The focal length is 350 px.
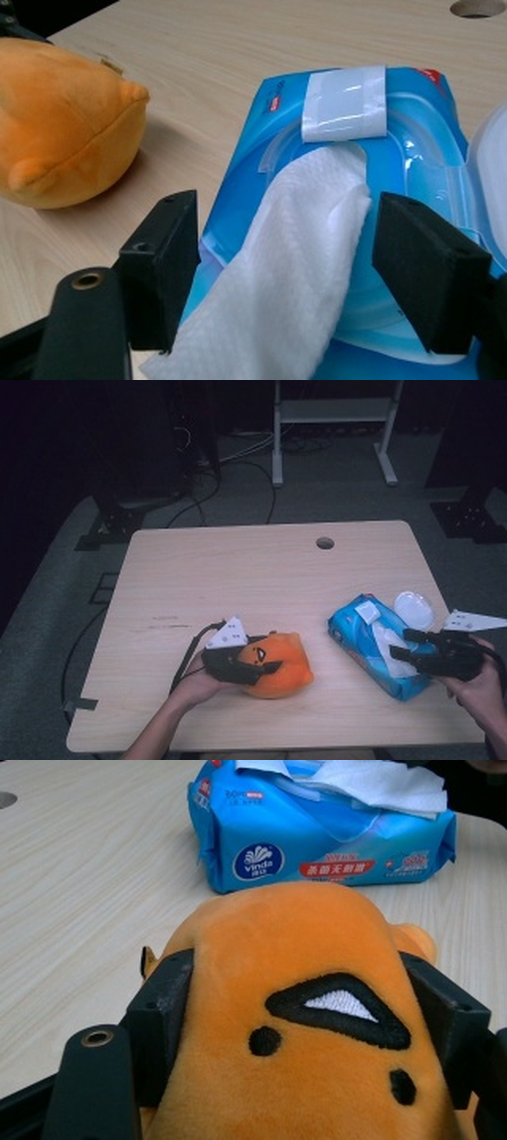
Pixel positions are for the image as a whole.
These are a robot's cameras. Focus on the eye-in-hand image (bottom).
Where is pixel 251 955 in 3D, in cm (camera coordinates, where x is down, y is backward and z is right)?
(0.1, -8.2, -0.1)

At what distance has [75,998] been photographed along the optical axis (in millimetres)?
197

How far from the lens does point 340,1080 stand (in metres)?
0.066

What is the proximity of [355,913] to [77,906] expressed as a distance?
0.741 feet

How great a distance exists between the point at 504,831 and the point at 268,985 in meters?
0.437

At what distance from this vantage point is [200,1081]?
2.75 inches

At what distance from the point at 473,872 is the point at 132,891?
303 mm

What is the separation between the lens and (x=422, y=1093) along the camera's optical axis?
6.6 centimetres

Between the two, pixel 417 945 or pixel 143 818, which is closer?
pixel 417 945

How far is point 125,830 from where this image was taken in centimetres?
33.0

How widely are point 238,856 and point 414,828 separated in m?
0.135

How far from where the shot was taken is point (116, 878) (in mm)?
278

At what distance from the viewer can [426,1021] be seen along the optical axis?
7.8cm

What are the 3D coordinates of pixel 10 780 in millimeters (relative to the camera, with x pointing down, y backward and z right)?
(-195, -395, -278)

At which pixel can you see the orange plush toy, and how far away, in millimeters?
[305, 998], 76 millimeters

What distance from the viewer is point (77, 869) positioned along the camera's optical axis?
28.3 centimetres

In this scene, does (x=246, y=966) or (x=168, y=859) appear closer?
(x=246, y=966)

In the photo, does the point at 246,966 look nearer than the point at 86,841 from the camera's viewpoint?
Yes
